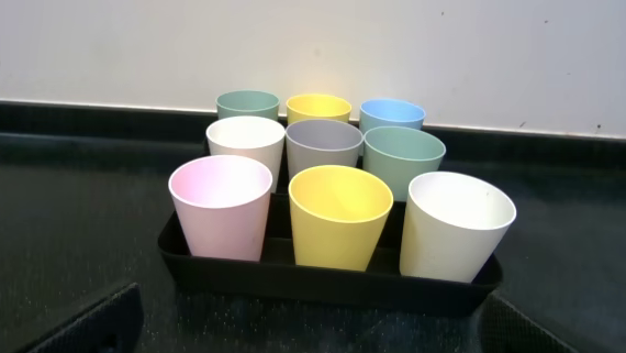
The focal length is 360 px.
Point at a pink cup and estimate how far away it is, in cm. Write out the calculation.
Pixel: (220, 183)
Edge pixels: (213, 256), (223, 155)
Size in the image = √((223 - 213)² + (256 - 155)²) = 101 px
Physical size ≈ 8.4 cm
Depth = focal length × physical size / size in the image = 360 × 8.4 / 101 = 29.9 cm
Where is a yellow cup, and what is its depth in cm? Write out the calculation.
Pixel: (339, 196)
Edge pixels: (334, 268), (343, 166)
Size in the image = √((343 - 334)² + (268 - 166)²) = 102 px
Physical size ≈ 8.5 cm
Depth = focal length × physical size / size in the image = 360 × 8.5 / 102 = 30.0 cm
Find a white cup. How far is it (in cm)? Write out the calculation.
Pixel: (461, 213)
Edge pixels: (452, 279), (465, 175)
Size in the image = √((465 - 452)² + (279 - 175)²) = 105 px
Physical size ≈ 8.4 cm
Depth = focal length × physical size / size in the image = 360 × 8.4 / 105 = 28.8 cm
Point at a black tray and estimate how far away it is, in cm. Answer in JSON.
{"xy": [271, 278], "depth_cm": 27.1}
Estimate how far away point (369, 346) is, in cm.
25.5
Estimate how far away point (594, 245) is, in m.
0.36
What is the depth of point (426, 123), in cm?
48.2
